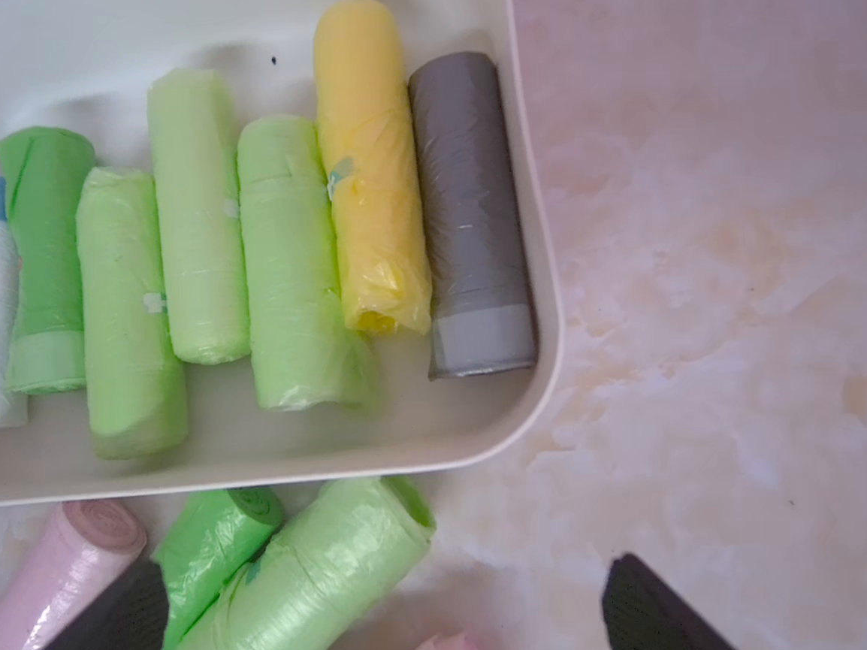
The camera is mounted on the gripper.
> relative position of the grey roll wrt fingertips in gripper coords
45 millimetres to the right, 16 millimetres up and 168 millimetres forward, gripper frame.
